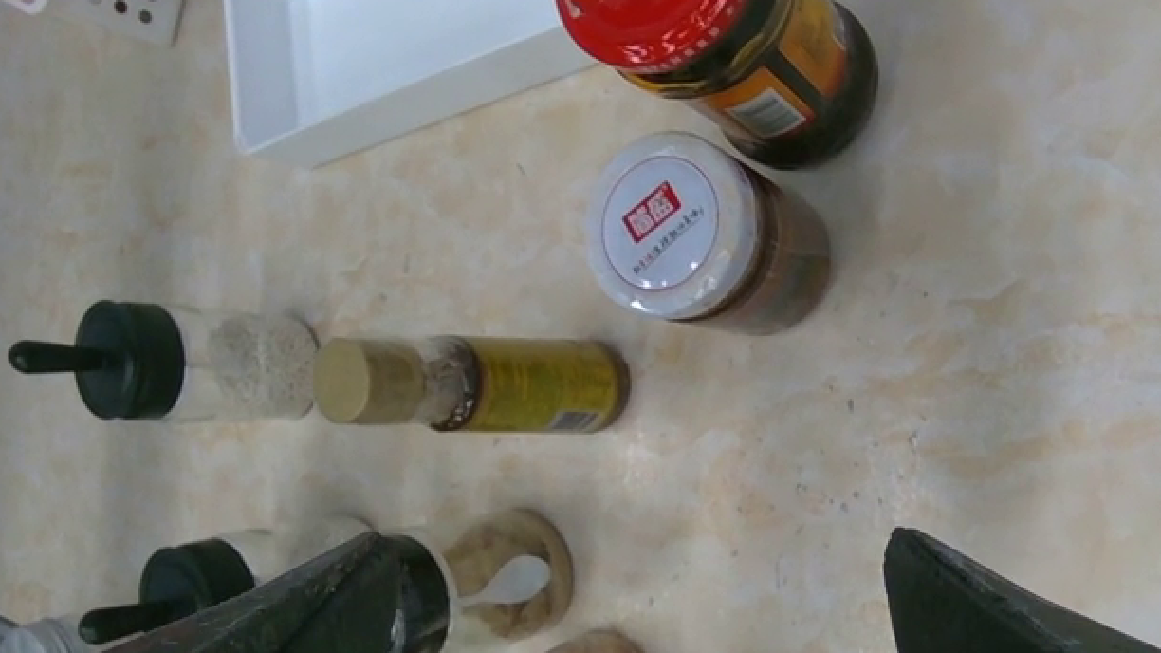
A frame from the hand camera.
1. Let's figure out how wide the brown jar at (710, 242) is. Report lengths in m.
0.053 m
2. Depth to the red-capped jar at (737, 42), please. Report lengths in m.
0.235 m
3. How far would I have to move to get from the white stepped tray at (368, 52) to the red-capped jar at (737, 42) in a straight line in m?
0.315 m
4. Of the white stepped tray at (368, 52) and the brown jar at (710, 242), which sits deeper in the scene?
The white stepped tray
